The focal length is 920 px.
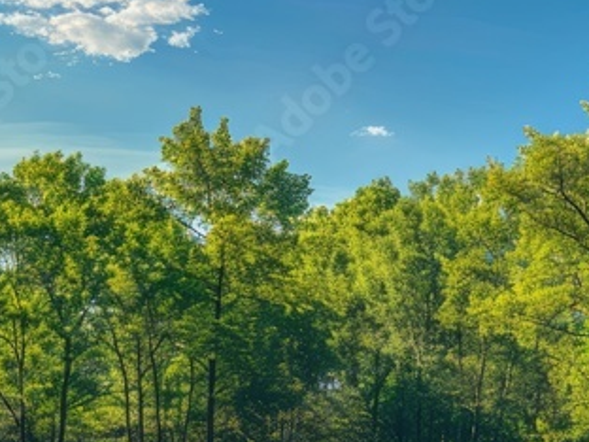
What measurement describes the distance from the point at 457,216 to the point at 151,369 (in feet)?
44.2

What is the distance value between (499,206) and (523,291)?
2591 mm

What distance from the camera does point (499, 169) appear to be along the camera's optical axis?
22346mm

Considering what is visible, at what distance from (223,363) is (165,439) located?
1139cm

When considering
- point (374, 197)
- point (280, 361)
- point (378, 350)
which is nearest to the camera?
point (280, 361)

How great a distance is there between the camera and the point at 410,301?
38300 mm

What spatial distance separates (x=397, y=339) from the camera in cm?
3795

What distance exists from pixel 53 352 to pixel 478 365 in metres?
16.8

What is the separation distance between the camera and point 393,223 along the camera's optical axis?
39789 mm

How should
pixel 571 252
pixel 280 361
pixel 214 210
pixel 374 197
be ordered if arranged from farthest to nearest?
pixel 374 197, pixel 280 361, pixel 214 210, pixel 571 252

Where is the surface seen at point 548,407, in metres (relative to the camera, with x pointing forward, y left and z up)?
(36.47, -10.40, -7.67)

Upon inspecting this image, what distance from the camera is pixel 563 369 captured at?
1283 inches

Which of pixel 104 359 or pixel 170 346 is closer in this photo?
pixel 170 346

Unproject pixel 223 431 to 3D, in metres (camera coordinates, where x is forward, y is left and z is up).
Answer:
(35.31, 2.45, -7.84)

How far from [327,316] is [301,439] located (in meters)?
5.63

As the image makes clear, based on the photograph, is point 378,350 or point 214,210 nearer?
point 214,210

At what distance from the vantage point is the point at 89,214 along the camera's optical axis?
107 feet

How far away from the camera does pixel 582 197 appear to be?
22423mm

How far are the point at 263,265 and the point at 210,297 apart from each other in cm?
247

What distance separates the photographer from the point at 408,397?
4009cm

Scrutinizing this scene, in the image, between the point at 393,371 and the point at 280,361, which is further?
the point at 393,371

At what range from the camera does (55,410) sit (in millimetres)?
37868

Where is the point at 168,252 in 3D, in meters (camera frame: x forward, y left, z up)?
(30.20, 3.77, -0.98)
